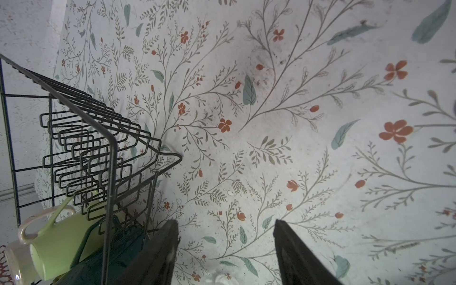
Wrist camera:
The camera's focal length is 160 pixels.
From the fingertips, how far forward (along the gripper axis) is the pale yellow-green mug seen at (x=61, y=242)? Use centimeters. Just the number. 8.9
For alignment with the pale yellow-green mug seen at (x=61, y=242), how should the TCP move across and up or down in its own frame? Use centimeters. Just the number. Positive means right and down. -24.7, 15.1
